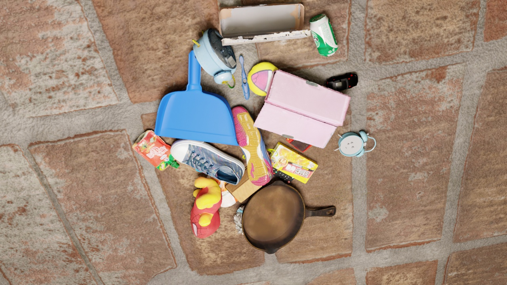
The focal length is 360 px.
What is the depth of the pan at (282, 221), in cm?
120.5
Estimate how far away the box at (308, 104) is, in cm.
99.4
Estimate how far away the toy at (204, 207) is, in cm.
115.1
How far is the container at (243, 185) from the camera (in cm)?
114.6
